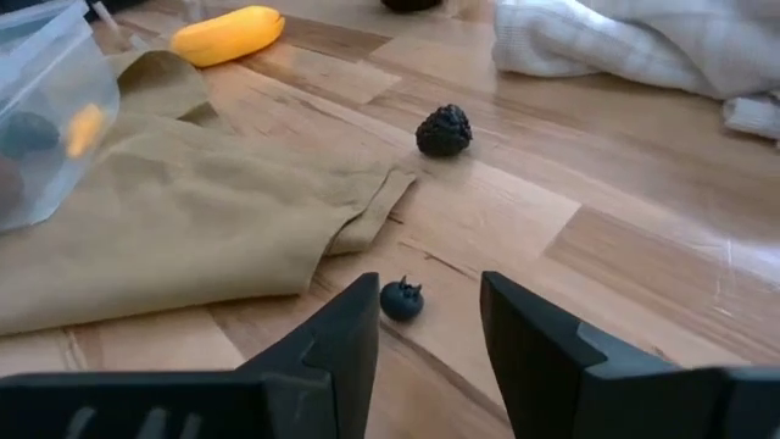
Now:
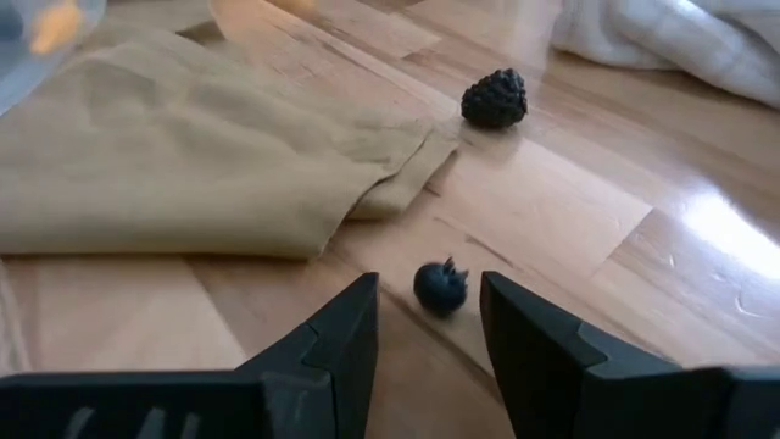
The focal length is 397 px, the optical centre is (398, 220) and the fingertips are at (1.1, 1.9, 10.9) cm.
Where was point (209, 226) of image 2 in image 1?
[218, 279]
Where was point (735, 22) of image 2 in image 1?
[643, 25]
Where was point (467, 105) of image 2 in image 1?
[420, 140]
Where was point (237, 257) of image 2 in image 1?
[244, 300]
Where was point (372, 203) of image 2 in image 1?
[344, 239]
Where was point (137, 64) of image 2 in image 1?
[149, 150]
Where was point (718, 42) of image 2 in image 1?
[629, 46]
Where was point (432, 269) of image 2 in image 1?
[392, 287]
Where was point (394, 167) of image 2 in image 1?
[361, 206]
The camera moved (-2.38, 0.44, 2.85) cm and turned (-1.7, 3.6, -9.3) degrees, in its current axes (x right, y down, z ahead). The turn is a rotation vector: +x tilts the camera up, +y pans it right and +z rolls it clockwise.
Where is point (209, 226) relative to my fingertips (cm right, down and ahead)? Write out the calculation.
In image 1: (218, 279)
Lens distortion: small
With the camera's turn undone = (218, 279) rotated by (1.7, -3.6, 9.3) degrees = (181, 236)
Parallax in x = 181 − 209 = -28 px
Pixels from centre = 181 − 398 = -217 px
Depth = (focal length × move right − pixels from centre × move ahead) / parallax = (397 × (-2.38) − (-217) × 2.85) / (-28) = (-944.86 − (-618.45)) / (-28) = -326.41 / (-28) = 11.7 cm
Right of the camera = (x − centre x) × depth / focal length = (209 − 398) × 11.7 / 397 = -5.6 cm
Down from the camera = (y − centre y) × depth / focal length = (226 − 220) × 11.7 / 397 = 0.2 cm
From the fingertips = (right, down, depth) − fingertips = (-5.6, 0.2, 11.7) − (1.1, 1.9, 10.9) = (-6.7, -1.7, 0.8) cm
Between the fingers? no
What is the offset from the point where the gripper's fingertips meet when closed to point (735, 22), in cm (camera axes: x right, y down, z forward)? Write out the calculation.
In image 1: (643, 25)
Lens distortion: small
With the camera's turn undone = (643, 25) rotated by (1.7, -3.6, 9.3) degrees = (641, 57)
Parallax in x = 641 − 735 = -94 px
Pixels from centre = 641 − 398 = 243 px
Depth = (focal length × move right − pixels from centre × move ahead) / parallax = (397 × (-2.38) − 243 × 2.85) / (-94) = (-944.86 − 692.55) / (-94) = -1637.41 / (-94) = 17.4 cm
Right of the camera ≈ 14.9 cm
Down from the camera ≈ -8.8 cm
From the fingertips = (right, down, depth) − fingertips = (14.9, -8.8, 17.4) − (1.1, 1.9, 10.9) = (13.8, -10.7, 6.5) cm
Between the fingers? no
